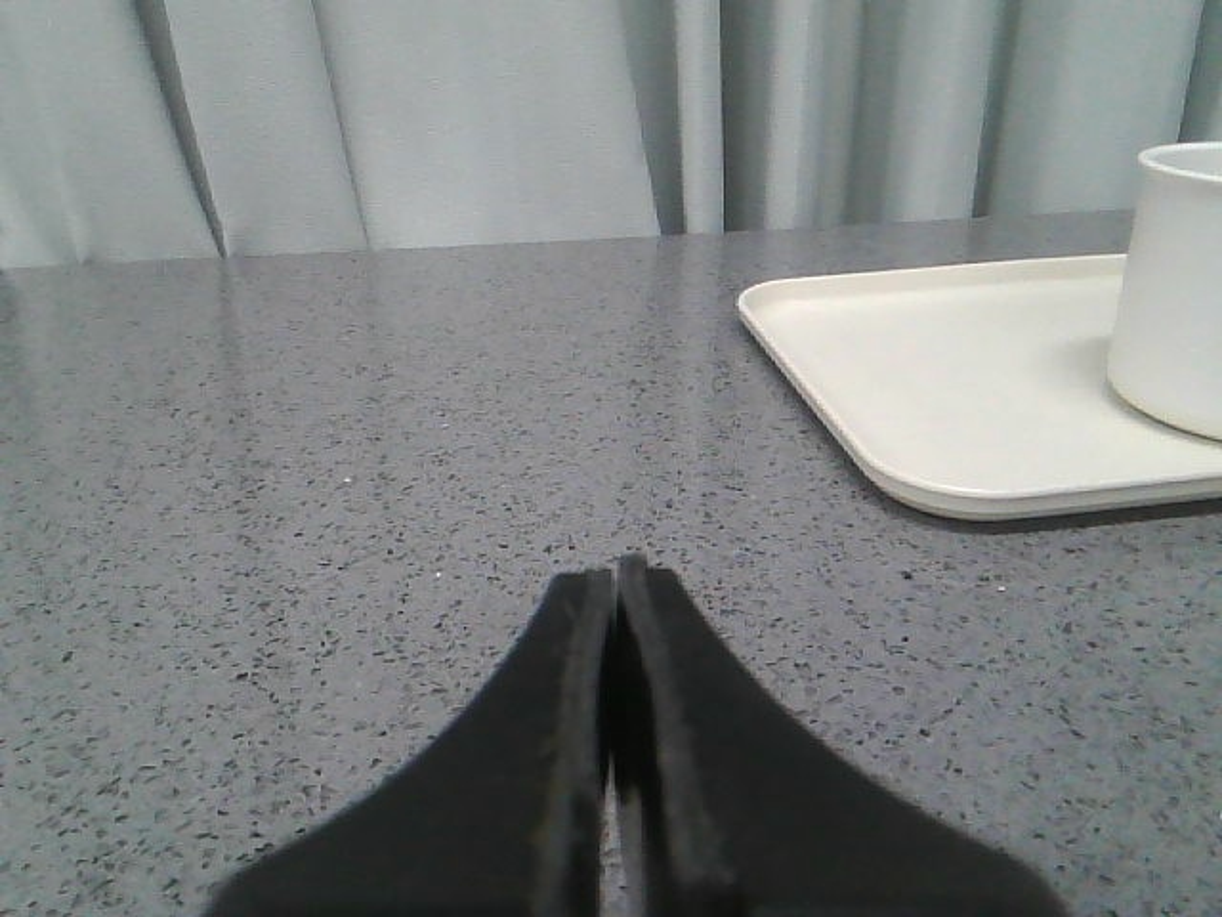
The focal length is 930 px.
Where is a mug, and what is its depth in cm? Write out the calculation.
Location: (1173, 287)
Endpoints: (1164, 146), (1164, 423)
Span in the image = 423 - 146 = 277 px
Physical span ~ 9.9 cm
Distance from the camera = focal length * physical span / span in the image = 930 * 9.9 / 277 = 33.2 cm
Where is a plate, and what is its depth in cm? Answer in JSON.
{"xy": [936, 373], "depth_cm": 38.4}
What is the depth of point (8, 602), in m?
0.261
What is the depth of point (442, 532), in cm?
28.7
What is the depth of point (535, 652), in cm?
9.3
